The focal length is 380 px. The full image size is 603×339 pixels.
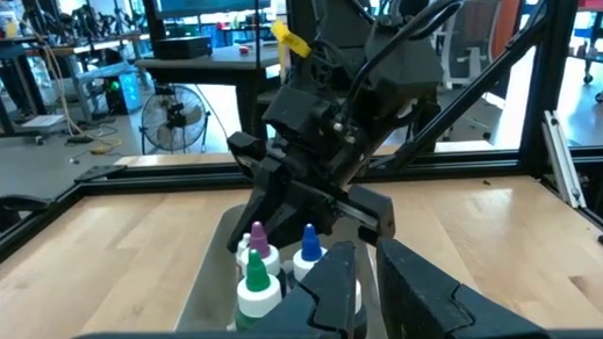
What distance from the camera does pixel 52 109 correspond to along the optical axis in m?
3.999

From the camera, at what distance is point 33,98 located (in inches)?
152.54

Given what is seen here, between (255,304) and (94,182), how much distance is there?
49.5cm

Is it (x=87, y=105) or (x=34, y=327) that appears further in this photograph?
(x=87, y=105)

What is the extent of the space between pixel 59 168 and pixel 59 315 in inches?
122.31

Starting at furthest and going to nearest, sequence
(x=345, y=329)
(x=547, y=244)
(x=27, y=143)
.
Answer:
1. (x=27, y=143)
2. (x=547, y=244)
3. (x=345, y=329)

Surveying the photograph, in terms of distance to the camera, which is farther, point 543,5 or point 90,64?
point 90,64

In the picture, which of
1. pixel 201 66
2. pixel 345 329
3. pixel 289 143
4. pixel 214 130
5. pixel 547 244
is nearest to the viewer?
pixel 345 329

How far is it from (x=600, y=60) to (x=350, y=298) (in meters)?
4.730

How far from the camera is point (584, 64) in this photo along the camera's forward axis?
4047mm

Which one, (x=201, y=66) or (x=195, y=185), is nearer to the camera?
(x=195, y=185)

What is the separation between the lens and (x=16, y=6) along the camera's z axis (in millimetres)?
3711

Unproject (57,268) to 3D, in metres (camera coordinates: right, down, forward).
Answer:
(-0.277, 0.113, 0.441)

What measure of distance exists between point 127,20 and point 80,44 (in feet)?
2.853

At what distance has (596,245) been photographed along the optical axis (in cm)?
40.0

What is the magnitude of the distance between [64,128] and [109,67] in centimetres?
80.7

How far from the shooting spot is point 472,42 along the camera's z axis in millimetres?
3094

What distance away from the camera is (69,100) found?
3.999m

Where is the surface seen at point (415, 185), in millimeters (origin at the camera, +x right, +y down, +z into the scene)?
(178, 25, 575)

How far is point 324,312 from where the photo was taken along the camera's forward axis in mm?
63

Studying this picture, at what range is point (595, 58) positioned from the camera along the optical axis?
3.637 meters

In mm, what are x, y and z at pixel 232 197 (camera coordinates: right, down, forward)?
(-102, 43, 573)

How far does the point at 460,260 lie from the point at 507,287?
0.181 feet
